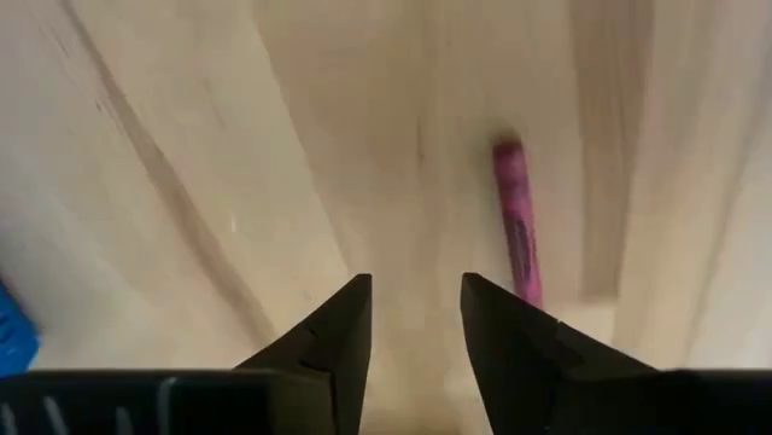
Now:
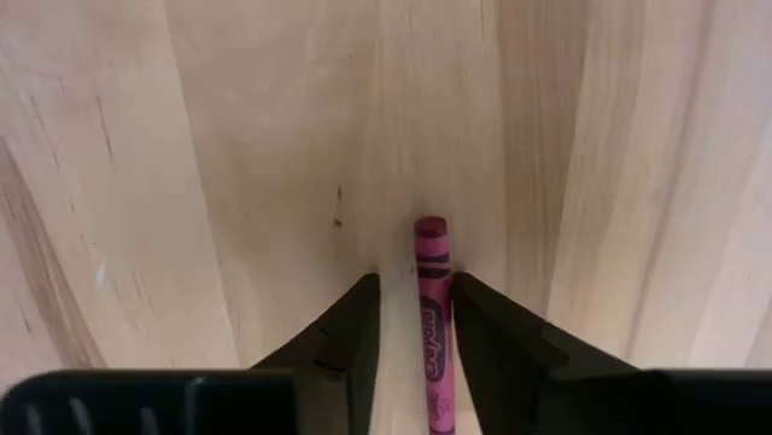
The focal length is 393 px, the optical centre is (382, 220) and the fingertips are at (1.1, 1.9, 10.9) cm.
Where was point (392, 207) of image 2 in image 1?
[468, 134]
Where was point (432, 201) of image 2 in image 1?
[506, 125]
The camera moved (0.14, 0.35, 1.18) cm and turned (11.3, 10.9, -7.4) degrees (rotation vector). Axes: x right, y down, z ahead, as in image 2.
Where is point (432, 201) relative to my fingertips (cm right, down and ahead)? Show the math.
Match in image 1: (506, 125)
Lens distortion: small
With the camera's turn undone = (506, 125) rotated by (-11.3, -10.9, 7.4) degrees = (431, 217)
Parallax in y = 217 - 201 = 16 px
Pixels from centre = 217 - 220 = -3 px
Depth = (focal length * move down - pixels from centre * move ahead) / parallax = (393 * 0.35 - (-3) * 1.18) / 16 = (137.55 - (-3.54)) / 16 = 141.09 / 16 = 8.8 cm
Right of the camera = (x - centre x) * depth / focal length = (432 - 382) * 8.8 / 393 = 1.1 cm
Down from the camera = (y - centre y) * depth / focal length = (201 - 220) * 8.8 / 393 = -0.4 cm
From the fingertips = (right, down, depth) - fingertips = (1.1, -0.4, 8.8) - (1.1, 1.9, 10.9) = (0.0, -2.3, -2.1) cm
If I closed now, would that point be between the fingertips? no
